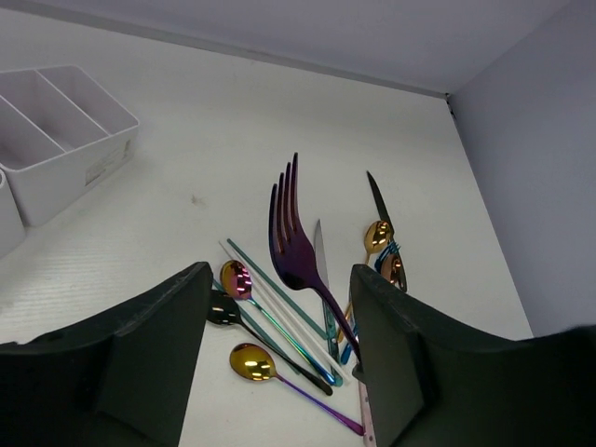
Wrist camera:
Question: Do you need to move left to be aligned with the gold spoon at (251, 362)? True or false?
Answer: true

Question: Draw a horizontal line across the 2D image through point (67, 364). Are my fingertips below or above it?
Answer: above

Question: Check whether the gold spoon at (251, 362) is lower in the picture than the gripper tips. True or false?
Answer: true

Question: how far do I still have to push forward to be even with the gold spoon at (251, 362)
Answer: approximately 0.064 m

